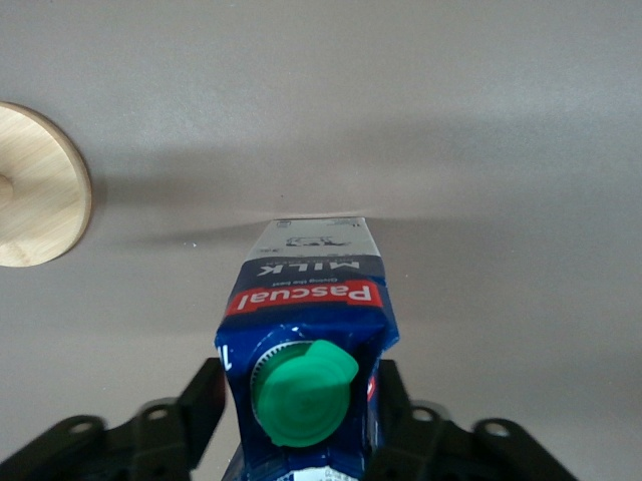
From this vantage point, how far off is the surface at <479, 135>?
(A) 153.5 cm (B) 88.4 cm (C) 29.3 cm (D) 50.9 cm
C
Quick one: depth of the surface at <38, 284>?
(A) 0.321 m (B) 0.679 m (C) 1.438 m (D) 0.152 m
A
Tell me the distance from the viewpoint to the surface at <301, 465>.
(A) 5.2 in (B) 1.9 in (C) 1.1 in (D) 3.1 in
A
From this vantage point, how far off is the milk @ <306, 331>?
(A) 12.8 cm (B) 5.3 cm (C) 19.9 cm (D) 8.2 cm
A
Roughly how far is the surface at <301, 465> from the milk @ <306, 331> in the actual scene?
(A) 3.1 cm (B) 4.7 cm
B
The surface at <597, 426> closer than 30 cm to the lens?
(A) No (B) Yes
A
